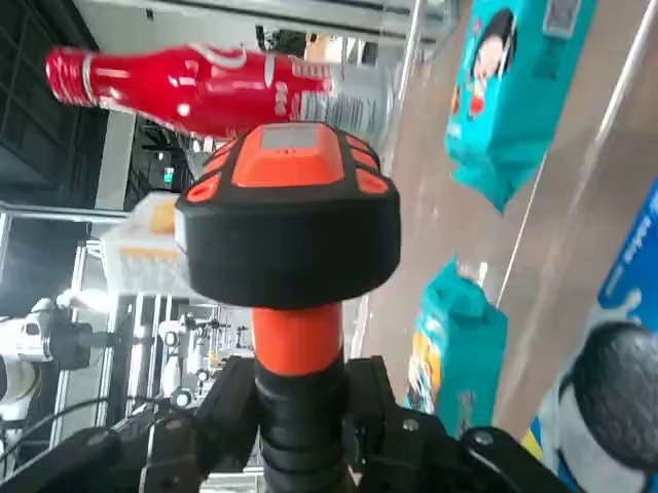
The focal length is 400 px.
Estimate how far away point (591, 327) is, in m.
0.162
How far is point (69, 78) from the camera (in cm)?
21.1
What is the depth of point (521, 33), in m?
0.154
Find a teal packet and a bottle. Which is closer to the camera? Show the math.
Teal packet: at (524, 43), depth ≈ 15.5 cm
Bottle: at (199, 89), depth ≈ 21.2 cm
Comparison: 15.5 < 21.2
Answer: teal packet
